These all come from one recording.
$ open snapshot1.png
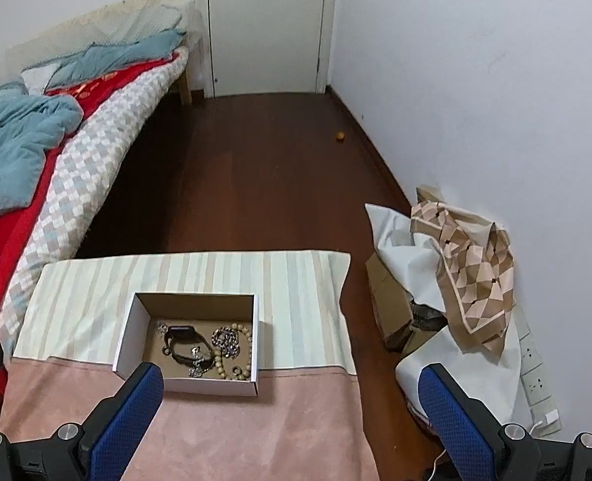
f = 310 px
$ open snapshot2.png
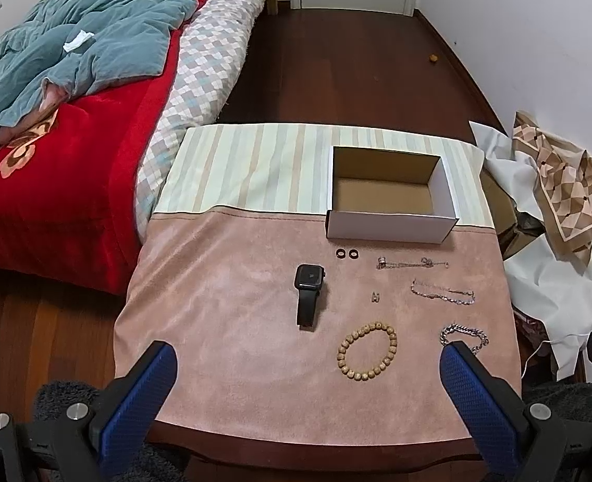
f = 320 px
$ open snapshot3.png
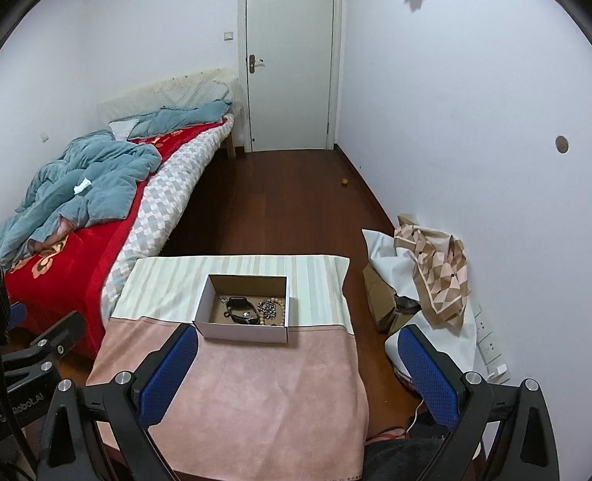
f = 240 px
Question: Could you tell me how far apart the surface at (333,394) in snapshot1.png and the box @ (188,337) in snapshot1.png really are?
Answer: approx. 22.0 cm

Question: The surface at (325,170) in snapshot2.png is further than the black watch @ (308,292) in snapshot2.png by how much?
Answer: approx. 15.0 cm

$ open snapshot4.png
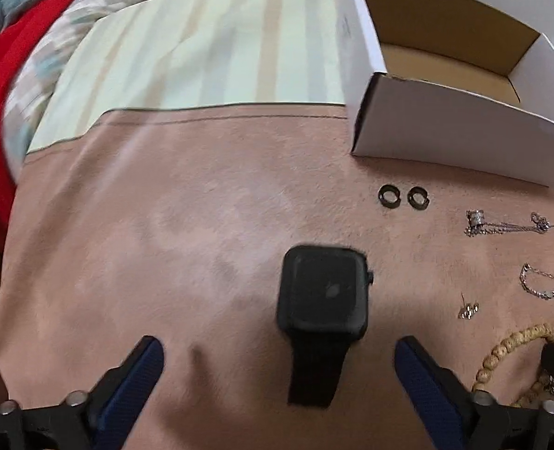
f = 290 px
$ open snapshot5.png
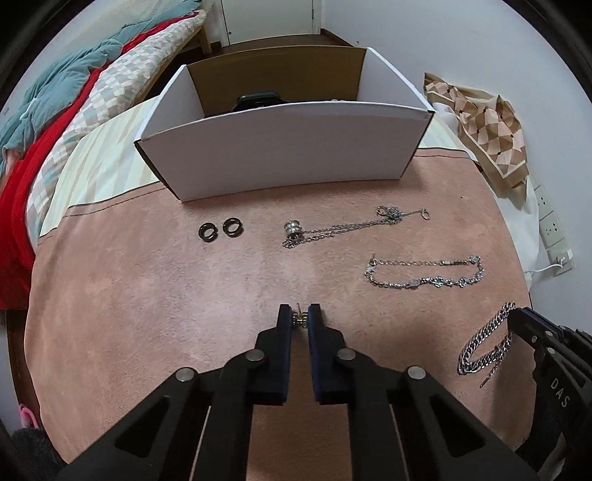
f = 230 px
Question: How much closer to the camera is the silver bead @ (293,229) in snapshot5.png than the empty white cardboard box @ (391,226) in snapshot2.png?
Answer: 28.0 cm

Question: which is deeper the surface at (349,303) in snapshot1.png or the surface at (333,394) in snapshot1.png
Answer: the surface at (349,303) in snapshot1.png

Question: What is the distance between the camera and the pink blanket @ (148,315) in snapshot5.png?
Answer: approx. 12.9 cm

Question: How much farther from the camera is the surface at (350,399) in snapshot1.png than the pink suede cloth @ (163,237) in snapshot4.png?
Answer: 22.4 cm

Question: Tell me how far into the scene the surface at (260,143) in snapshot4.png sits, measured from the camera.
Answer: approx. 16.8 cm

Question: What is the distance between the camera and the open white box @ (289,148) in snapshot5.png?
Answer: approx. 12.6 cm

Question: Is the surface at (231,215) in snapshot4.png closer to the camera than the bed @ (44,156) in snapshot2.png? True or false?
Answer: true

